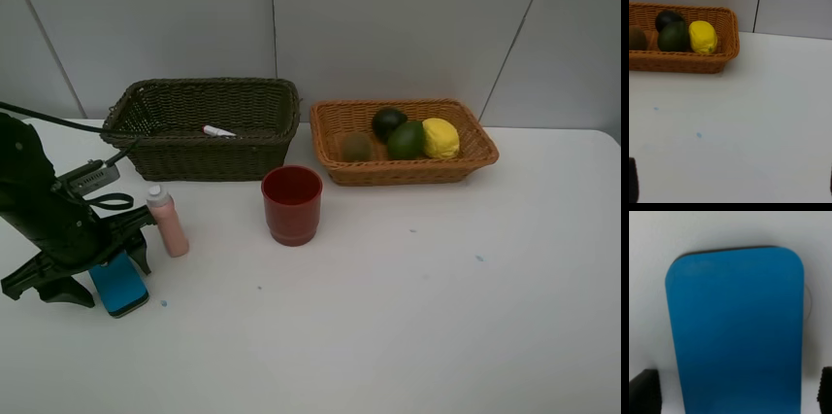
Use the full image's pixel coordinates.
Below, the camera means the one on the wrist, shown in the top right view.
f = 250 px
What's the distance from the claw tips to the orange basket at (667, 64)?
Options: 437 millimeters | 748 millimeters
437 millimeters

